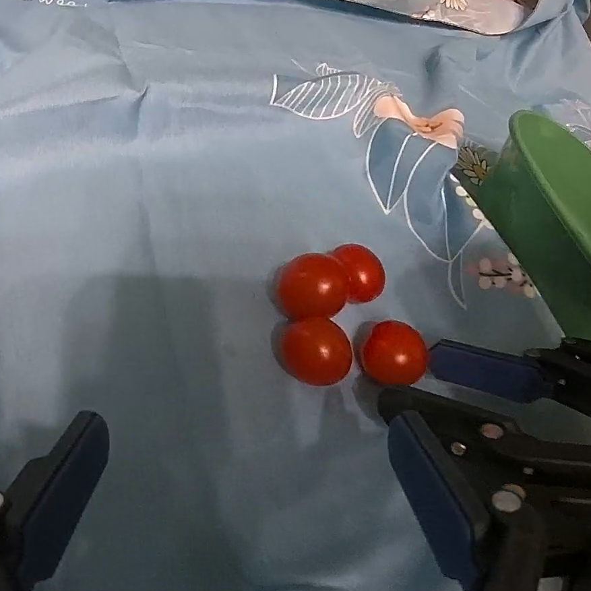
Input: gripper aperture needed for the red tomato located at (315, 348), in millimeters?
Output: 27 mm
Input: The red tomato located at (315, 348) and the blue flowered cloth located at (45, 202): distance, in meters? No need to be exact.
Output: 0.15 m
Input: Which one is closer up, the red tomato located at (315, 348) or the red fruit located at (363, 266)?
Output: The red tomato
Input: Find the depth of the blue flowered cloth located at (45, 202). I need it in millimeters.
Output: 186 mm
